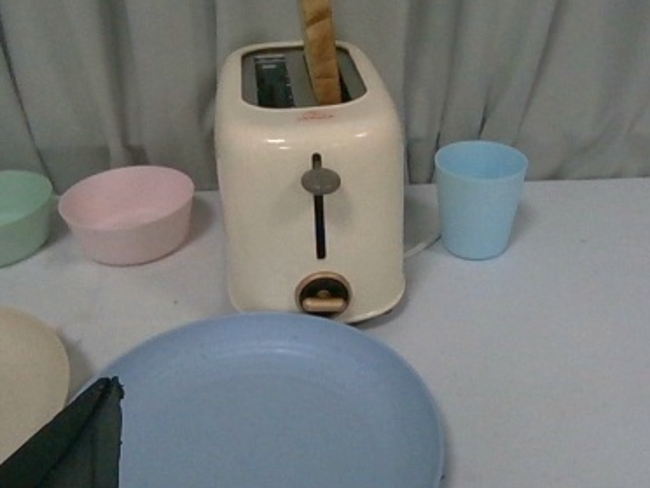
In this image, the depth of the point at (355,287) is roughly 0.491m.
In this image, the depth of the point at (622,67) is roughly 0.639m.
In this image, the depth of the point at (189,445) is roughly 0.426m.
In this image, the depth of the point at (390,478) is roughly 0.401m.
